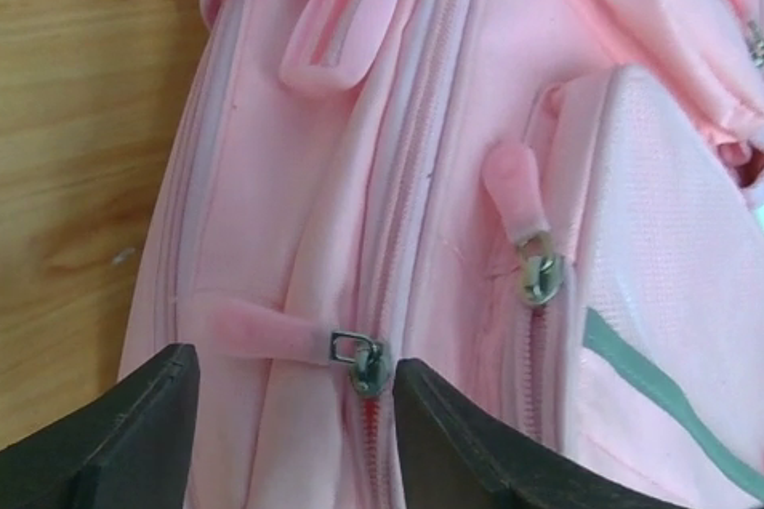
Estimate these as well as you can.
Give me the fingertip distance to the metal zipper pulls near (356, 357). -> approximately 15 millimeters
